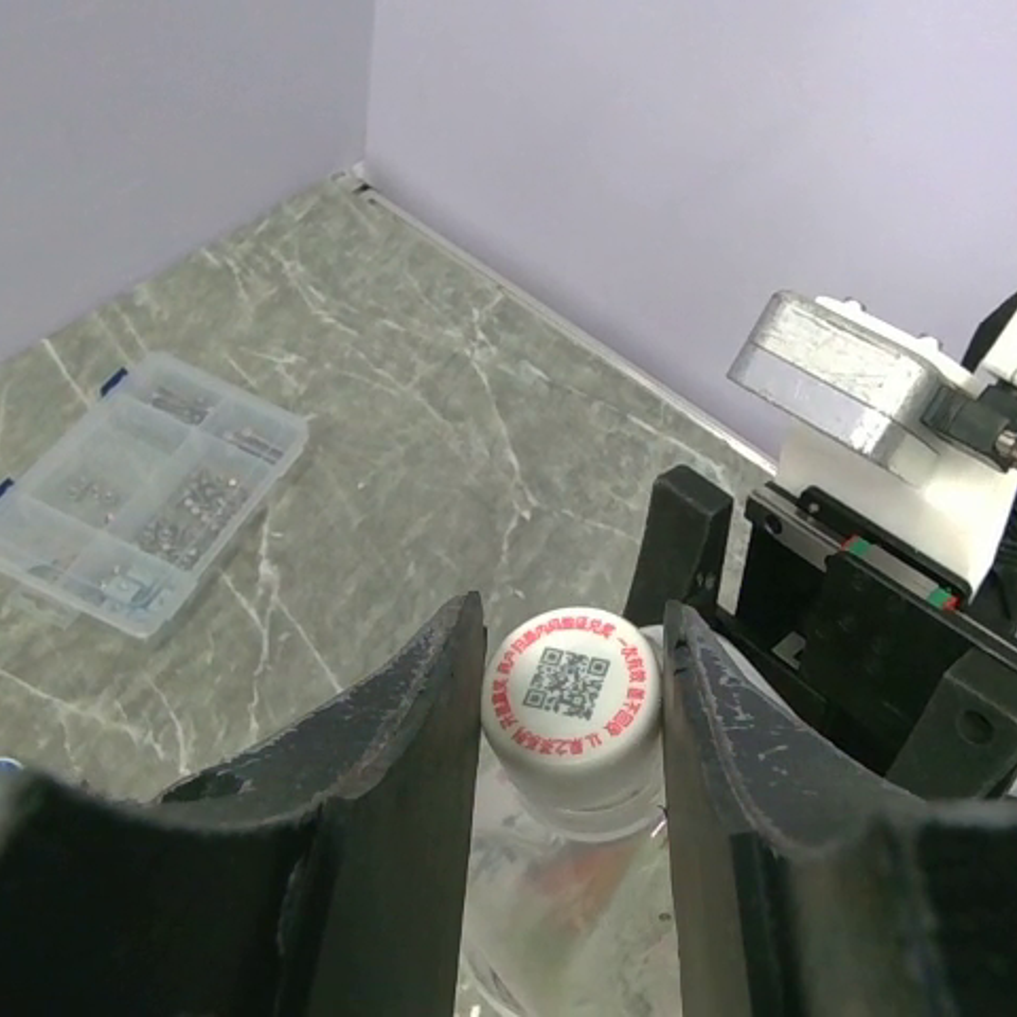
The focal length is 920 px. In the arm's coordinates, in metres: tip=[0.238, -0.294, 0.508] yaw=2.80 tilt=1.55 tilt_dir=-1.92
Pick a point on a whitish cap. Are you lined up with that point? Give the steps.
Whitish cap: at (573, 700)
Where the gripper would land if it went straight down: below the picture
Gap right in the picture ~ -0.002 m
Gap up in the picture ~ -0.018 m (as if seen from straight overhead; perspective puts the point's pixel above the landing spot)
Picture right, in the arm's axes = (cos(yaw), sin(yaw)) = (cos(2.80), sin(2.80)) = (-0.942, 0.335)
Picture up, in the arm's axes = (-sin(yaw), cos(yaw)) = (-0.335, -0.942)
Move = gap right * picture right + gap up * picture up = -0.002 * (-0.942, 0.335) + (-0.018) * (-0.335, -0.942) = (0.008, 0.016) m
New position = tip + move = (0.238, -0.294) + (0.008, 0.016) = (0.246, -0.278) m
Length of the move = sqrt(0.008**2 + 0.016**2) = 0.018 m
Lined up (within 0.02 m)? 0.018 < 0.02, so yes
